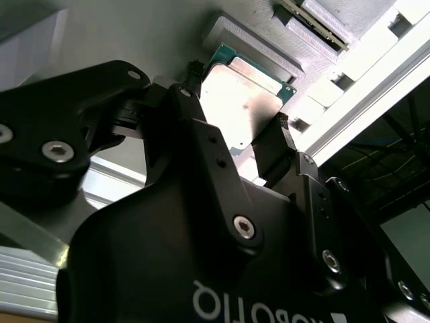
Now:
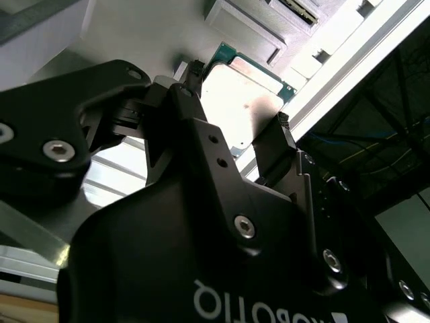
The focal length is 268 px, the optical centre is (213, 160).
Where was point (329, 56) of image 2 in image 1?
[353, 82]
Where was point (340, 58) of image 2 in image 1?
[366, 84]
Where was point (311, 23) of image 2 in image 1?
[338, 49]
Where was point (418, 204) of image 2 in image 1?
[424, 212]
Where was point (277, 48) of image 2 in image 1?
[293, 77]
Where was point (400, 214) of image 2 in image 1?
[405, 223]
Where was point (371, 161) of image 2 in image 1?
[374, 168]
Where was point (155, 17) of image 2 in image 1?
[141, 37]
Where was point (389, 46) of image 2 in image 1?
[426, 71]
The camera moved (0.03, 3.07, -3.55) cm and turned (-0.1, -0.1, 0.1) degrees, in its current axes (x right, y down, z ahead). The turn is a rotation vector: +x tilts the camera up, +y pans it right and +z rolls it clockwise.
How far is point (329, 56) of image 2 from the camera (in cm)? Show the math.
Same point in image 1: (353, 82)
Lens distortion: small
Without the rotation = (353, 82) rotated by (0.1, 0.1, -0.1) degrees = (354, 81)
Disparity in x = 354 - 329 = 25 px
Pixels from centre = 354 - 213 = 141 px
Depth = (focal length × move right - pixels from centre × move ahead) / disparity = (268 × 0.03 - 141 × (-3.55)) / 25 = (8.04 - (-500.55)) / 25 = 508.59 / 25 = 20.3 cm
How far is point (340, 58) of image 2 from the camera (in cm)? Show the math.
Same point in image 1: (366, 84)
Lens distortion: small
Without the rotation = (366, 84) rotated by (0.1, 0.1, -0.1) degrees = (367, 83)
Disparity in x = 367 - 340 = 27 px
Pixels from centre = 367 - 213 = 154 px
Depth = (focal length × move right - pixels from centre × move ahead) / disparity = (268 × 0.03 - 154 × (-3.55)) / 27 = (8.04 - (-546.7)) / 27 = 554.74 / 27 = 20.5 cm
